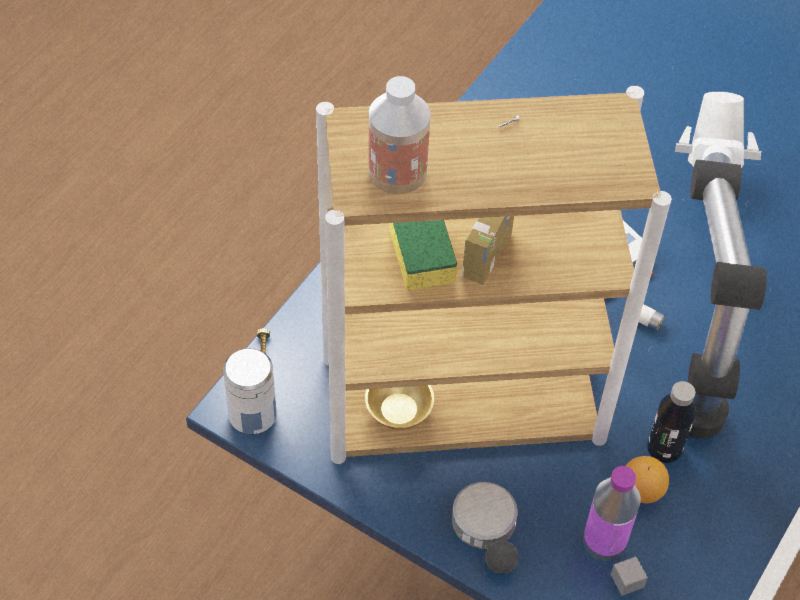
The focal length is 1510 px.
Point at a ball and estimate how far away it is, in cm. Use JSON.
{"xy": [501, 557], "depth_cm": 193.5}
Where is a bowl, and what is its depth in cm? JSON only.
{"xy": [400, 405], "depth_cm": 208.8}
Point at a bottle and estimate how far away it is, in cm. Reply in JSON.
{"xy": [612, 515], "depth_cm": 188.2}
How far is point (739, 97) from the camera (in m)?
2.274
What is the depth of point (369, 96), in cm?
334.2
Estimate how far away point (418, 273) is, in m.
1.766
